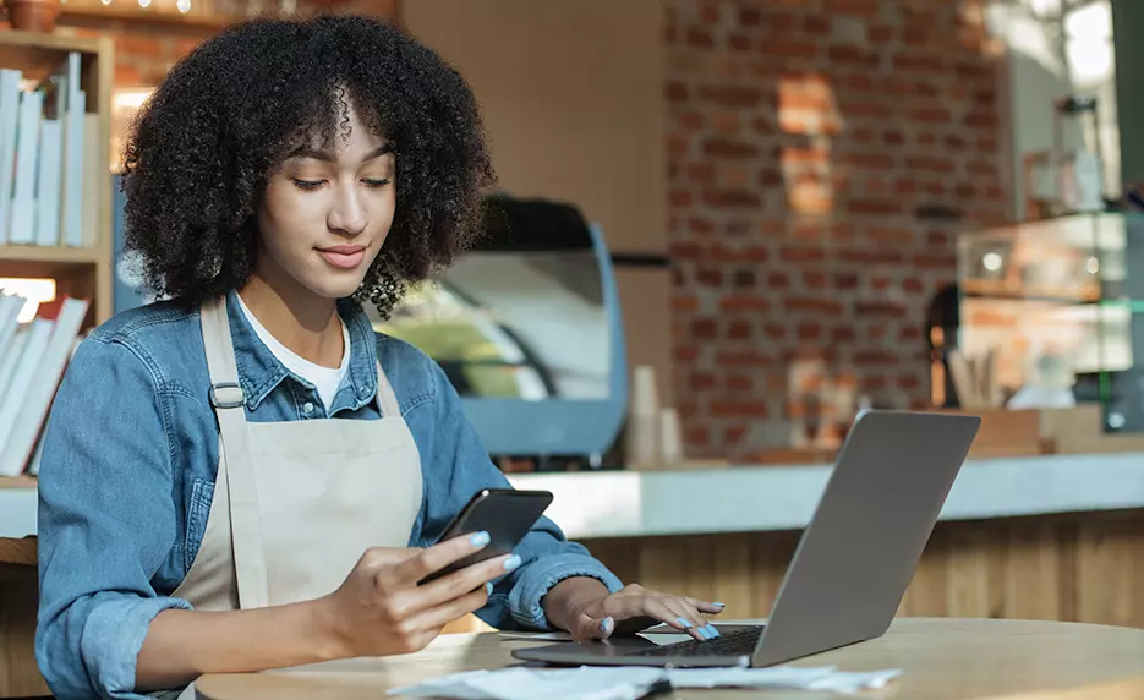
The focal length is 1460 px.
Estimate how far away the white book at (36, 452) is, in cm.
191.2
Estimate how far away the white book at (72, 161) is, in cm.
206.8
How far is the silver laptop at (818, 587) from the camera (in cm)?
102.8
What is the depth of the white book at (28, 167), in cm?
203.9
